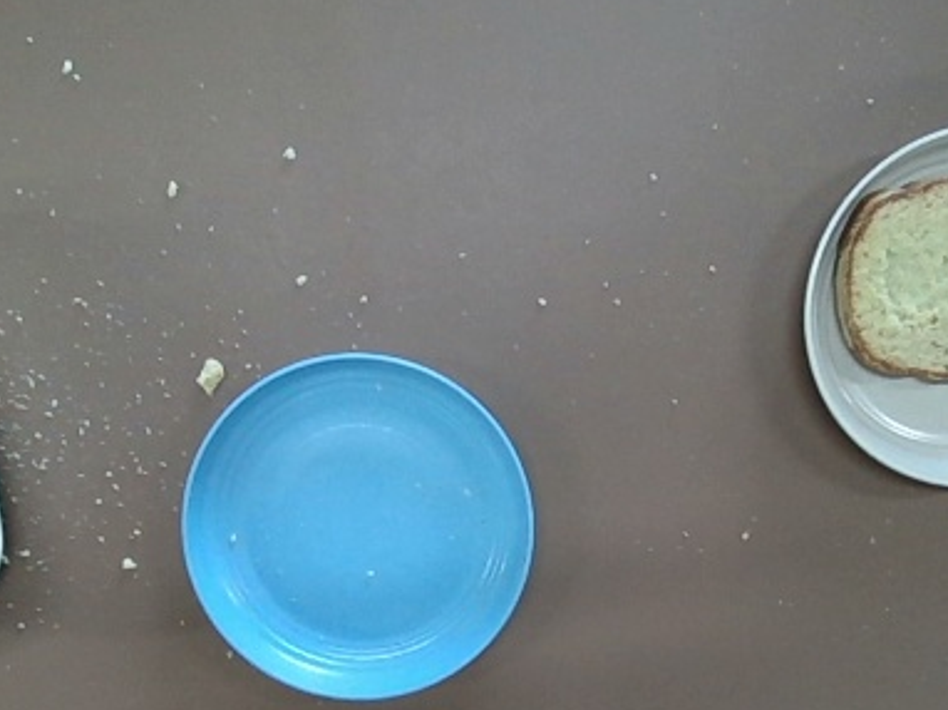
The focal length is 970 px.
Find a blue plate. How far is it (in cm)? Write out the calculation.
Pixel: (358, 525)
Opposite edges: (182, 527), (534, 527)
Span in the image = 534 - 182 = 352 px
True span ≈ 19.9 cm
Depth = focal length · true span / span in the image = 970 · 19.9 / 352 = 54.8 cm
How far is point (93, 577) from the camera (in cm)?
57.2
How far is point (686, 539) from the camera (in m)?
0.568
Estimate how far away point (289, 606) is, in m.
0.568
